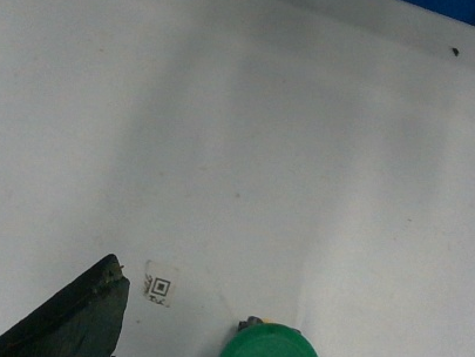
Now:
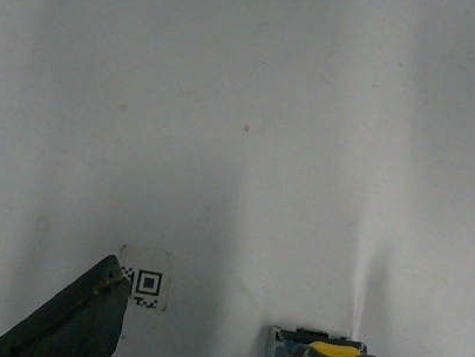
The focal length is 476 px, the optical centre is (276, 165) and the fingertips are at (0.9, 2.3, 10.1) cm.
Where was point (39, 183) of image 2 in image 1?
[99, 214]
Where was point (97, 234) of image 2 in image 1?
[132, 251]
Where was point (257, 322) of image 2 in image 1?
[229, 322]
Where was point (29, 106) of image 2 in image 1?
[103, 167]
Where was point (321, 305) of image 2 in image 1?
[273, 315]
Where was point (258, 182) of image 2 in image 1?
[241, 230]
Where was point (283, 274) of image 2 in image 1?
[250, 291]
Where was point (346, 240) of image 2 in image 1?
[296, 273]
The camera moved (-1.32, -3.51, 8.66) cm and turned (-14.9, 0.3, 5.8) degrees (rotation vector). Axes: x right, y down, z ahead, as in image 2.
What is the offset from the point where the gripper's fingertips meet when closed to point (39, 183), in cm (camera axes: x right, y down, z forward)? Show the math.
Match in image 1: (99, 214)
Lens distortion: small
With the camera's turn undone = (99, 214) rotated by (14.9, -0.3, -5.8) degrees = (95, 108)
Shift in y = 108 − 183 = -75 px
Pixels from centre = 108 − 165 = -57 px
Depth = (focal length × move down − pixels from centre × move ahead) ÷ shift = (476 × (-3.51) − (-57) × 8.66) ÷ (-75) = (-1670.76 − (-493.62)) ÷ (-75) = -1177.14 ÷ (-75) = 15.7 cm
Right of the camera = (x − centre x) × depth ÷ focal length = (39 − 276) × 15.7 ÷ 476 = -7.8 cm
Down from the camera = (y − centre y) × depth ÷ focal length = (183 − 165) × 15.7 ÷ 476 = 0.6 cm
From the fingertips = (right, down, depth) − fingertips = (-7.8, 0.6, 15.7) − (0.9, 2.3, 10.1) = (-8.7, -1.7, 5.6) cm
If I closed now, would that point be between the fingertips? no
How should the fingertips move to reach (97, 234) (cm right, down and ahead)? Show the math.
Match in image 1: (132, 251)
Lens distortion: small
With the camera's turn undone = (132, 251) rotated by (14.9, -0.3, -5.8) degrees = (135, 140)
Shift in y = 140 − 234 = -94 px
Pixels from centre = 140 − 165 = -25 px
Depth = (focal length × move down − pixels from centre × move ahead) ÷ shift = (476 × (-3.51) − (-25) × 8.66) ÷ (-94) = (-1670.76 − (-216.5)) ÷ (-94) = -1454.26 ÷ (-94) = 15.5 cm
Right of the camera = (x − centre x) × depth ÷ focal length = (97 − 276) × 15.5 ÷ 476 = -5.8 cm
Down from the camera = (y − centre y) × depth ÷ focal length = (234 − 165) × 15.5 ÷ 476 = 2.2 cm
From the fingertips = (right, down, depth) − fingertips = (-5.8, 2.2, 15.5) − (0.9, 2.3, 10.1) = (-6.7, -0.1, 5.4) cm
If I closed now, would that point be between the fingertips? no
